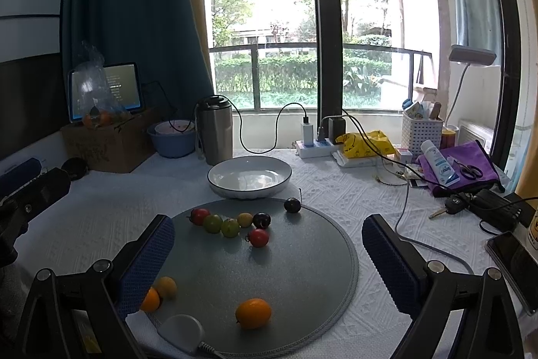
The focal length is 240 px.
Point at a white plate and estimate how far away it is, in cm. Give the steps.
Location: (242, 176)
Opposite edges: (208, 177), (290, 177)
Span in pixels = 290 − 208 = 82 px
Physical span ≈ 17.4 cm
Depth = focal length × physical span ÷ span in pixels = 240 × 17.4 ÷ 82 = 50.9 cm
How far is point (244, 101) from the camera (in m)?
2.198
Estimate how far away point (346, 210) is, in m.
0.402
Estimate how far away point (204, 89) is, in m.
0.627
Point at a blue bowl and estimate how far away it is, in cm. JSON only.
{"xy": [175, 145], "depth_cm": 62.0}
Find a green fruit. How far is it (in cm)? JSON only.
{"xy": [212, 223], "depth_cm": 35.0}
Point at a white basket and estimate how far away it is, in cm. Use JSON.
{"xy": [416, 131], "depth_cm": 51.6}
